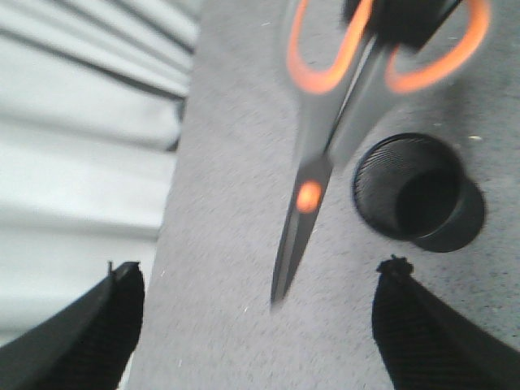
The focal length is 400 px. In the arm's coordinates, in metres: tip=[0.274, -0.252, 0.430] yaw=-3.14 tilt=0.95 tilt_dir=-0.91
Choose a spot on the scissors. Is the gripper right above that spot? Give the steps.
Scissors: at (345, 97)
Spot straight below the gripper: (486, 319)
Offset right in the picture ~ 0.008 m (measured parallel to the ground, though from here the point appears left of the landing spot)
Offset up in the picture ~ 0.084 m
Picture right, in the arm's axes = (cos(yaw), sin(yaw)) = (cos(-3.14), sin(-3.14)) = (-1.000, -0.002)
Picture up, in the arm's axes = (-sin(yaw), cos(yaw)) = (0.002, -1.000)
Move = offset right * picture right + offset up * picture up = 0.008 * (-1.000, -0.002) + 0.084 * (0.002, -1.000) = (-0.008, -0.084) m
Goal = tip + move = (0.274, -0.252) + (-0.008, -0.084) = (0.266, -0.336) m
Length of the move = sqrt((-0.008)**2 + (-0.084)**2) = 0.084 m
Lined up (within 0.02 m)? 0.084 >= 0.02, so no
